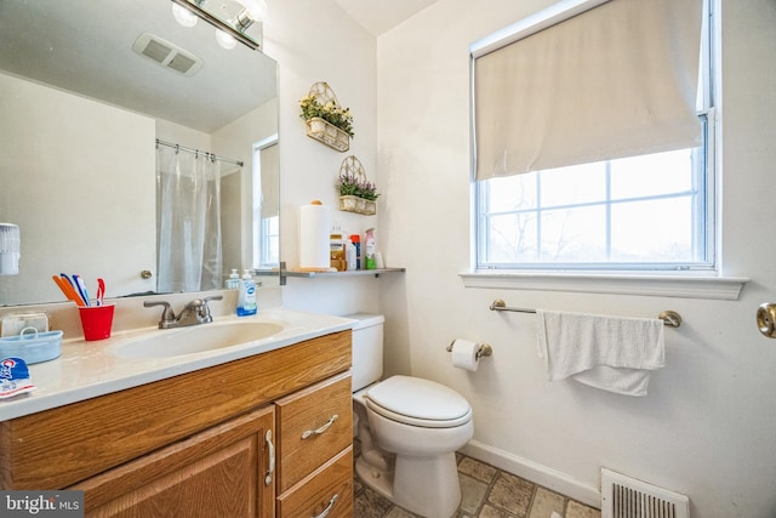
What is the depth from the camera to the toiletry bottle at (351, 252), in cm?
156.5
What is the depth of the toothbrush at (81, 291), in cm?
76.6
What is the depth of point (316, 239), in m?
1.295
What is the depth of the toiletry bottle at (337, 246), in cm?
145.1
